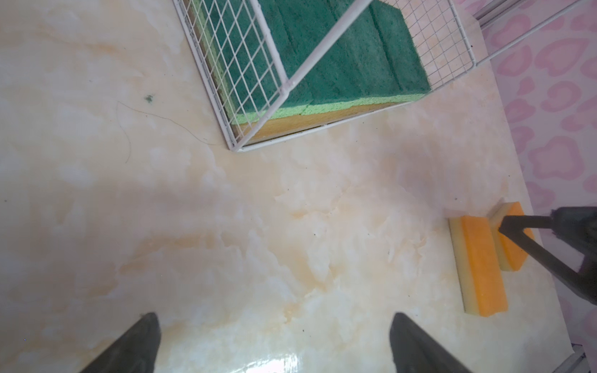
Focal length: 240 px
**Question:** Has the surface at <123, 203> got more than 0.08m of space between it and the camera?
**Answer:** yes

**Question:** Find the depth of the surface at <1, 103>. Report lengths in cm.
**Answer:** 11.4cm

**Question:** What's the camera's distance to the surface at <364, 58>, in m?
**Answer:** 0.267m

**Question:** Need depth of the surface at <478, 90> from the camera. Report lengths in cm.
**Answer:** 55.1cm

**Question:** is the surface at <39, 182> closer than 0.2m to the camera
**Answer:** yes

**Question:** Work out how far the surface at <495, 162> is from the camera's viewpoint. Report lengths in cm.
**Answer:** 50.7cm

